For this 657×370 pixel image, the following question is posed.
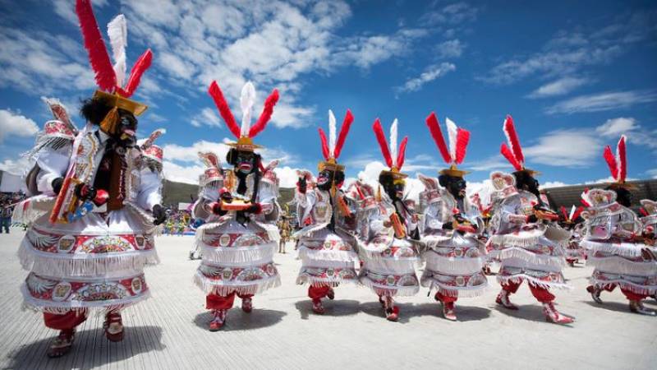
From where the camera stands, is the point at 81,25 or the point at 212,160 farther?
the point at 212,160

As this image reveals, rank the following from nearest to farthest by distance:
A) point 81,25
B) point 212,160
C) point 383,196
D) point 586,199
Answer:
point 81,25, point 212,160, point 383,196, point 586,199

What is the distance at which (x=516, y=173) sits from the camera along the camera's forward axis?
5391mm

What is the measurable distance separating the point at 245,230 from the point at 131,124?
1.74 m

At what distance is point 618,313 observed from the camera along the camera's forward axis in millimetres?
5449

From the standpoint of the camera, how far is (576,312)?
5.46 m

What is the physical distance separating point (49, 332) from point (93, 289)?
4.71 feet

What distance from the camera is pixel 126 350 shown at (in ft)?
10.2

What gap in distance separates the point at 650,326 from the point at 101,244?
7257 millimetres

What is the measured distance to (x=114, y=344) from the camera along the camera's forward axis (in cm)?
326

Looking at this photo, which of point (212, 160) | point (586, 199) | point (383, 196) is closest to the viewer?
point (212, 160)

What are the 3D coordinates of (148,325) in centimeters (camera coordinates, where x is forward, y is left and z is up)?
(390, 224, -174)

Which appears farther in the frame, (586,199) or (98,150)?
(586,199)

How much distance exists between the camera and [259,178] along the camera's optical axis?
428cm

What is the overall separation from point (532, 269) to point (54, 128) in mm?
6293

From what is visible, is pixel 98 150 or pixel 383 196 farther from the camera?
pixel 383 196

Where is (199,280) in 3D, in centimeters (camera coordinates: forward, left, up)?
(395, 163, -121)

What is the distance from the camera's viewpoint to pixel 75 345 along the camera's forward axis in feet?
10.4

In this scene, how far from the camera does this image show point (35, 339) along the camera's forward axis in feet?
10.6

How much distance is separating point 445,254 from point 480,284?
2.39ft

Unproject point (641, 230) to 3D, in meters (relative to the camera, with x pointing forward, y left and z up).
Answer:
(5.52, -5.52, -0.80)

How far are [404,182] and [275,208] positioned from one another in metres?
2.22

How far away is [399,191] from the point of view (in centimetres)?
512
